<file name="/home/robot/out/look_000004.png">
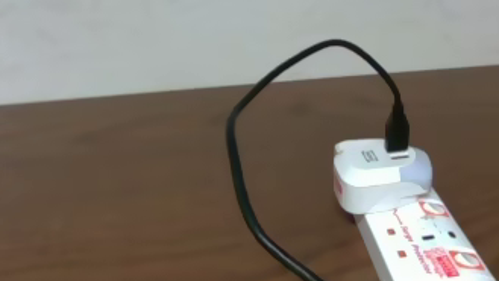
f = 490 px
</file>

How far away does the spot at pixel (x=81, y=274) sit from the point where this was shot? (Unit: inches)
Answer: 13.7 inches
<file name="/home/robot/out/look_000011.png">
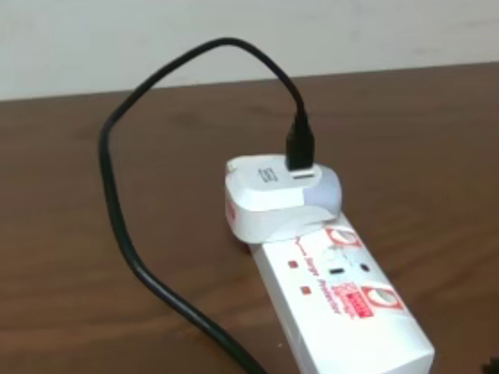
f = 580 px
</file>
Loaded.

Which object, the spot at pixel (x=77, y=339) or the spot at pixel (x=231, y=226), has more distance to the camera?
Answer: The spot at pixel (x=231, y=226)
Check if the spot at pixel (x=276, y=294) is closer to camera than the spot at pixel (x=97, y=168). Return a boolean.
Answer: True
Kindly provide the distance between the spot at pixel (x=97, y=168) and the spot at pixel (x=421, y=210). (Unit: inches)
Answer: 9.8 inches
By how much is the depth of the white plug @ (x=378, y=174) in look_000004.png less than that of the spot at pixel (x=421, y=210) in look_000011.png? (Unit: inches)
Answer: 4.0 inches
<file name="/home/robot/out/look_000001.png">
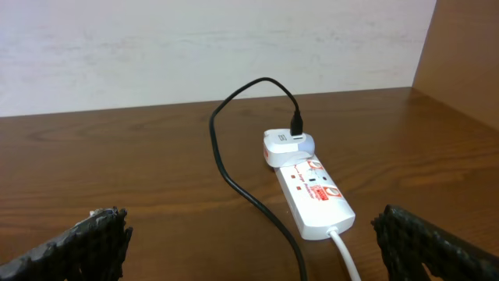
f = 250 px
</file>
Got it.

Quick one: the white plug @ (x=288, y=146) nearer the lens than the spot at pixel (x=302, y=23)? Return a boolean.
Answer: True
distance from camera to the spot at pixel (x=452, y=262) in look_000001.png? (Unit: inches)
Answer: 2.4 inches
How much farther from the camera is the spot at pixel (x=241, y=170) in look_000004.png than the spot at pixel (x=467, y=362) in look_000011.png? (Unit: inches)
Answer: 5.0 inches
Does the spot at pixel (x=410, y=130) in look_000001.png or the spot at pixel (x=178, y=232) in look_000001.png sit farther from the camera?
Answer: The spot at pixel (x=410, y=130) in look_000001.png
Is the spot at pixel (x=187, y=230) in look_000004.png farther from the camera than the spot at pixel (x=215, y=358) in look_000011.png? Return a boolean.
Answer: True
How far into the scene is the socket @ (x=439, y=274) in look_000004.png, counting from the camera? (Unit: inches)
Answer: 11.0 inches
